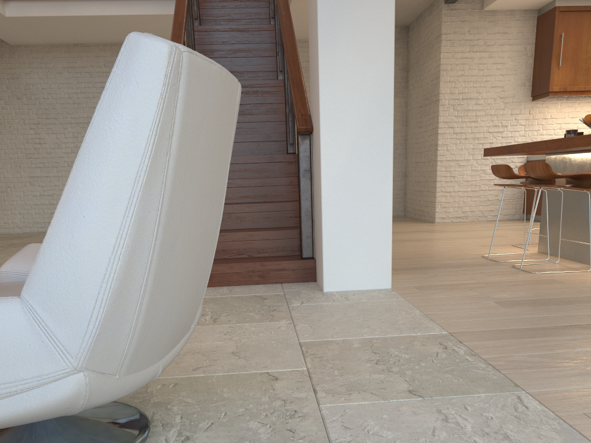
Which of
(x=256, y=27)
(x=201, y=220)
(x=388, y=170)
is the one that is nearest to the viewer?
(x=201, y=220)

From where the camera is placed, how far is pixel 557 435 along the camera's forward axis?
1361mm

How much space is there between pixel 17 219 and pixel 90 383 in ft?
29.0

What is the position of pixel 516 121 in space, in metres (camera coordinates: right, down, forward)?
(3.15, -1.39, 7.77)

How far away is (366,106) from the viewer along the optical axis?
3.27 m

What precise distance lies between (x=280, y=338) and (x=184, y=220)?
1.31m

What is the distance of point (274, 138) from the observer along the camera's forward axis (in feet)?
15.8

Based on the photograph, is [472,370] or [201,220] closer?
[201,220]

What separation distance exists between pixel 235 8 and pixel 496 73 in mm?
3642

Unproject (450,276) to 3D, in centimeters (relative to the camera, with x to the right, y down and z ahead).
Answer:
(111, 39, 371)

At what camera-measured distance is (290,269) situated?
3.65 metres

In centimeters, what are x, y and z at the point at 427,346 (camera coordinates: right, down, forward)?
(56, 53, 216)

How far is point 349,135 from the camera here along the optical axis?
327 centimetres

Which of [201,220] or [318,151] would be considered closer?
[201,220]

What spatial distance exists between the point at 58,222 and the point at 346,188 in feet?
7.98

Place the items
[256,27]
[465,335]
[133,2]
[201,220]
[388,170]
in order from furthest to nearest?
[133,2], [256,27], [388,170], [465,335], [201,220]

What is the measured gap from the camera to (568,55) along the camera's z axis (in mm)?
7322

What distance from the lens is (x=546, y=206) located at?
180 inches

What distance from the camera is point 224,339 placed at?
2370mm

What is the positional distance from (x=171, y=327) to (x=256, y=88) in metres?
4.53

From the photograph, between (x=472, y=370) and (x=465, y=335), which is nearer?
(x=472, y=370)

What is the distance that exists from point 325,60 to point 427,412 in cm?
228

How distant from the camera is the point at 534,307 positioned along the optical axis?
2.75 m
